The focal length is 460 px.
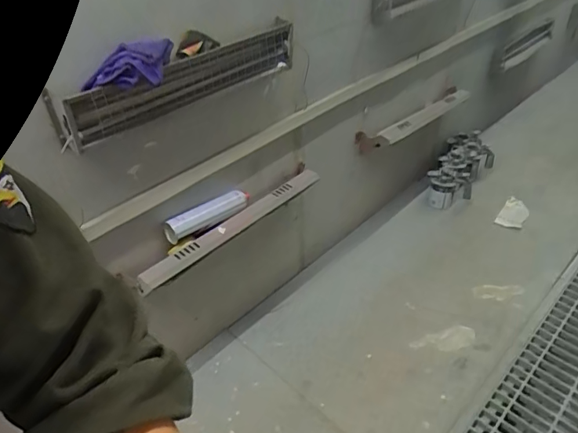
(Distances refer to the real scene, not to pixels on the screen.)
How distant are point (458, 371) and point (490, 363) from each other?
11.1cm

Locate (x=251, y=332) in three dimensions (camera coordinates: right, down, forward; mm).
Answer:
(-130, 406, 1597)

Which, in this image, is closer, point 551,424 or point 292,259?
point 551,424

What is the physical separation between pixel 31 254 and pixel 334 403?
4.173 feet

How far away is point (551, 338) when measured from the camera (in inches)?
59.46

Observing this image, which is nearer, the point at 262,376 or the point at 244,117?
the point at 244,117

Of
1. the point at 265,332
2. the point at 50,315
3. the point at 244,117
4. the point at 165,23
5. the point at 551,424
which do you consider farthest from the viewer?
the point at 265,332

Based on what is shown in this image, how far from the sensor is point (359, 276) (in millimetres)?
1774

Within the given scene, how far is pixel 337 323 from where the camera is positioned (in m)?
1.679

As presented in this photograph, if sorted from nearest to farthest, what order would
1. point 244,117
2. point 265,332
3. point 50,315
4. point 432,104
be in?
point 50,315
point 244,117
point 265,332
point 432,104

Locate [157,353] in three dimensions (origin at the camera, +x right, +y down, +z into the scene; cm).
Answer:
(-8.8, 9.2, 30.7)

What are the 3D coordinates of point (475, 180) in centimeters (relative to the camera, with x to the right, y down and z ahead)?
(85.5, -16.6, 209.4)

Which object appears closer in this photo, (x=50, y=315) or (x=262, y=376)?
(x=50, y=315)

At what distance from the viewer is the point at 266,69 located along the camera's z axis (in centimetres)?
117.2

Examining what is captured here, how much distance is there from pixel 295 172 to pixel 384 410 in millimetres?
798

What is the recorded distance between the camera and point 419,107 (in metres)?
2.009

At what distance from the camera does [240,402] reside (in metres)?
1.382

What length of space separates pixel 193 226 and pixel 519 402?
3.597ft

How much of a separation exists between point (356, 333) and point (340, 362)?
14.9 cm

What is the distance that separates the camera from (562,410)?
1337 millimetres

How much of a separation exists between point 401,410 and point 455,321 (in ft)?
1.390

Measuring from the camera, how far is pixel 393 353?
154.0 centimetres

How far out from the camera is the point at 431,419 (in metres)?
1.336
